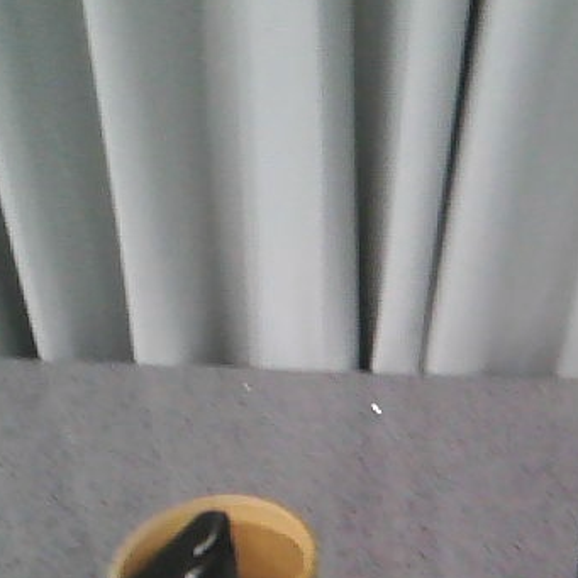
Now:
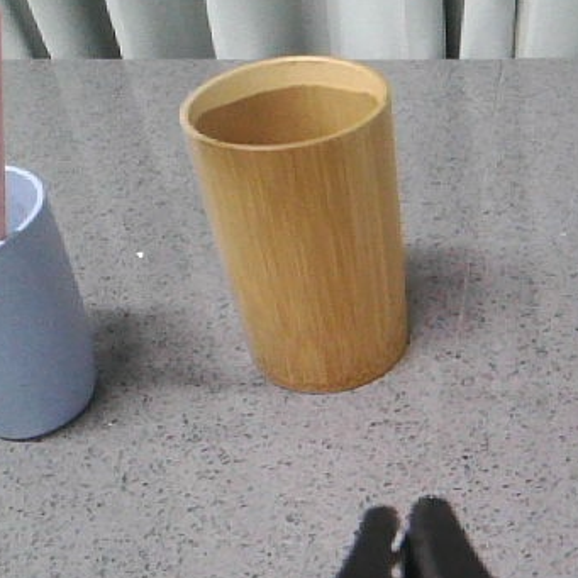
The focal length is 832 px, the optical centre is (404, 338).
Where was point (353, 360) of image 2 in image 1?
out of view
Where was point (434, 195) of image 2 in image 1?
[348, 543]
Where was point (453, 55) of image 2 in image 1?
[364, 362]
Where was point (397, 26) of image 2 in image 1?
[313, 341]
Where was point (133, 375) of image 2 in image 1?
out of view
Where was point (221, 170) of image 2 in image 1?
out of view
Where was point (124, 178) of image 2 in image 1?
[35, 517]
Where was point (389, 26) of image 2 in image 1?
[304, 339]
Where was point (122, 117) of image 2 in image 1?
[37, 435]
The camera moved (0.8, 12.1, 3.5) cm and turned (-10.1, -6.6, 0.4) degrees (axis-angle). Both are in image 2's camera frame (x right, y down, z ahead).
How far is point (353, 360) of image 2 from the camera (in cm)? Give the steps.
Same point in image 1: out of view, so can't triangulate
Depth by eye ≈ 37.3 cm
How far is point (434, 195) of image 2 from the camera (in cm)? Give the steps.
Same point in image 1: (348, 543)
Lens distortion: small
Corrected for the turn = (348, 543) rotated by (10.1, 6.6, -0.4) degrees = (445, 392)
Parallax in y = 392 − 195 = 197 px
Pixels from centre = 392 − 338 = 54 px
Depth = (focal length × move down − pixels from centre × move ahead) ÷ parallax = (832 × 12.1 − 54 × 3.5) ÷ 197 = (10067.2 − 189) ÷ 197 = 9878.2 ÷ 197 = 50.1 cm
